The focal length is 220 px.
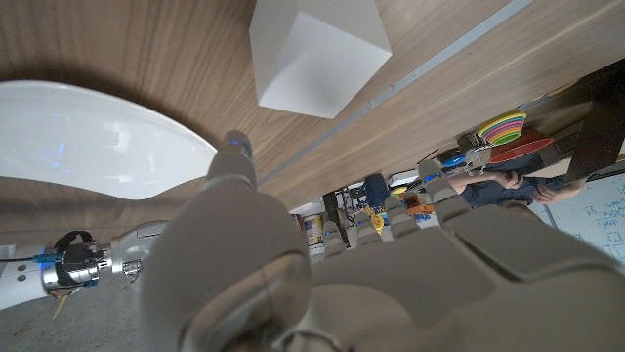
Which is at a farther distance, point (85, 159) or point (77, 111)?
point (85, 159)

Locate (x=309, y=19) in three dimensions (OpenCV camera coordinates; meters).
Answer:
(-0.002, -0.074, 0.104)

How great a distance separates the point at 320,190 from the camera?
2.088 ft

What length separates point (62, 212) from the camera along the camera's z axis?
408 mm

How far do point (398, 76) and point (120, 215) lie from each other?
2.008 ft

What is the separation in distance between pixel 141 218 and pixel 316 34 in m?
0.620

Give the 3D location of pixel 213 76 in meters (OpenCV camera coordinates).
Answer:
(-0.095, -0.095, 0.204)

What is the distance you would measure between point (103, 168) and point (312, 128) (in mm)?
283

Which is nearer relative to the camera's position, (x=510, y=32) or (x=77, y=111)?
(x=77, y=111)

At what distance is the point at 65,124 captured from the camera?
0.697 feet

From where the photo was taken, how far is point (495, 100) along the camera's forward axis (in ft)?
1.176

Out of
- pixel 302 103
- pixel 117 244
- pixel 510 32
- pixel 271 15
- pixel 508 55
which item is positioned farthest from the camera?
pixel 117 244

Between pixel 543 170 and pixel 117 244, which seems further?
pixel 543 170

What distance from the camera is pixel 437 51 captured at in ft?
0.763

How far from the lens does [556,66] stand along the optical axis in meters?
0.305

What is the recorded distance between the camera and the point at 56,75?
173mm

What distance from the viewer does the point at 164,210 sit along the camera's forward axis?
0.519m

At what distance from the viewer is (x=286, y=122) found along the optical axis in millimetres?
295

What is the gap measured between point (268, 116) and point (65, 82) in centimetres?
17.6

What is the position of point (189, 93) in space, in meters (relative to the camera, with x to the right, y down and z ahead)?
(-0.123, -0.086, 0.216)

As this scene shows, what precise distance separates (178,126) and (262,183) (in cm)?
26.9

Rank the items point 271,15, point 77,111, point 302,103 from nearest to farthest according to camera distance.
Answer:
point 271,15
point 302,103
point 77,111

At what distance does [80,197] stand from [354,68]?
490mm
